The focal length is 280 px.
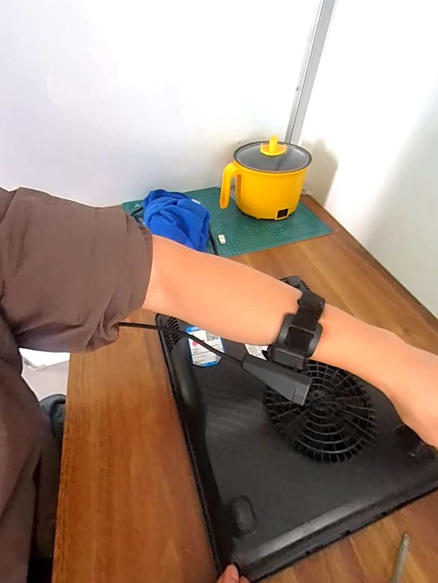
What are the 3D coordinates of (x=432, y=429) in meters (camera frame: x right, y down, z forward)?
(0.186, 0.120, 0.245)

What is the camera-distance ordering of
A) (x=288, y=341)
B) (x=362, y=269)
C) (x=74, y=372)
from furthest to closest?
1. (x=362, y=269)
2. (x=74, y=372)
3. (x=288, y=341)

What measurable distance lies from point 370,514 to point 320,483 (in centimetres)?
5.9

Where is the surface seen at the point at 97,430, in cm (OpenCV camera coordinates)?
(-15.5, 17.6, 35.5)

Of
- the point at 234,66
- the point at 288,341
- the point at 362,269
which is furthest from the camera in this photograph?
the point at 362,269

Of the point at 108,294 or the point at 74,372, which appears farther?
the point at 74,372

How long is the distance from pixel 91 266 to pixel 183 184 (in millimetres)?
622

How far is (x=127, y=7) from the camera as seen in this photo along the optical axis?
542 millimetres

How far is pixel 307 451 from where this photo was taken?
301 millimetres

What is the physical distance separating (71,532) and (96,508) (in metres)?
0.028

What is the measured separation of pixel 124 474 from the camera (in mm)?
324

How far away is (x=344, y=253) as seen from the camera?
0.595 m

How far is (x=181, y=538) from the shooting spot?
28.1 cm

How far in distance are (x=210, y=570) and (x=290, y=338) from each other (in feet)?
0.758

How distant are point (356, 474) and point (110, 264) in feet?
1.049

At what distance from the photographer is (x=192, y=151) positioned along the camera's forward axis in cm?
66.3

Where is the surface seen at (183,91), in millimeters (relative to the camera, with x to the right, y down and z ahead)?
(-62, -354, 496)

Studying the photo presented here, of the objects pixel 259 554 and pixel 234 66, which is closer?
pixel 259 554

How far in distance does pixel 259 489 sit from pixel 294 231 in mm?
502

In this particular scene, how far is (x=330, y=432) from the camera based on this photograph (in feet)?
1.003

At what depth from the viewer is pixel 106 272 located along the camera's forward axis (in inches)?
9.03

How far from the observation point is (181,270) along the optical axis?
0.864 ft

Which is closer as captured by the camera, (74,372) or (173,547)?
(173,547)
